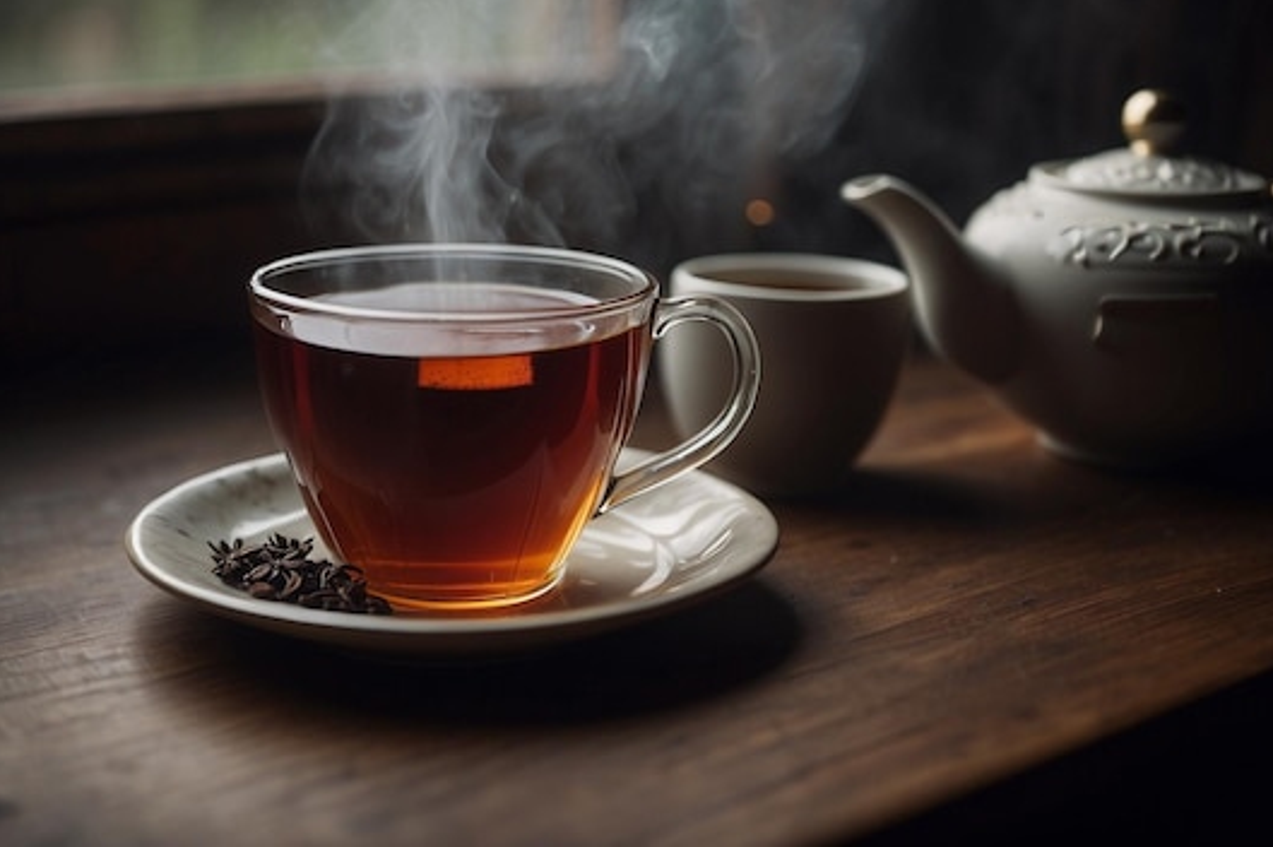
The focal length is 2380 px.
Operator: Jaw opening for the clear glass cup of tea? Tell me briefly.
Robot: The clear glass cup of tea measures 8.2 cm across.
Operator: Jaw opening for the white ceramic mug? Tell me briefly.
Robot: The white ceramic mug measures 6.8 cm across.
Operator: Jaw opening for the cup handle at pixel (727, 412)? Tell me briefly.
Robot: The cup handle at pixel (727, 412) measures 3.0 cm across.
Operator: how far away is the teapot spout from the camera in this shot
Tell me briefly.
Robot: The camera sees the teapot spout at a depth of 68.3 cm.
